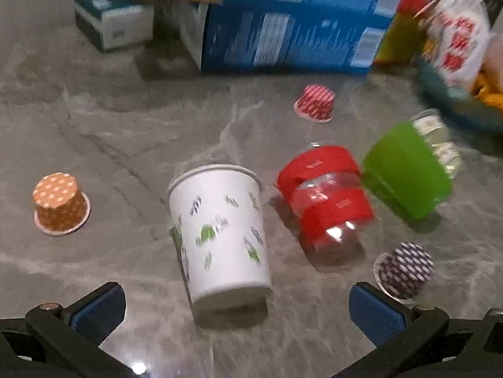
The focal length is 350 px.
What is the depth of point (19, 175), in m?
0.278
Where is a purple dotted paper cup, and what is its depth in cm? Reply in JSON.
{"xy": [403, 271], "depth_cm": 24.9}
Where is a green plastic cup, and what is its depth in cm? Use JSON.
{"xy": [403, 170], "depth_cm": 30.3}
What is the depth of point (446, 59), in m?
0.435
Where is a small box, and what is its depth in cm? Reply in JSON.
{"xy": [113, 19], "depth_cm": 41.8}
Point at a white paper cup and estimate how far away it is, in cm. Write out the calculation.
Position in the image: (214, 202)
Opposite edges: (179, 241), (264, 231)
Apparent size = √((264 − 179)² + (241 − 231)²) = 86 px
Real size ≈ 5.4 cm
Depth = focal length × real size / apparent size = 350 × 5.4 / 86 = 22.0 cm
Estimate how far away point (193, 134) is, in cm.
35.2
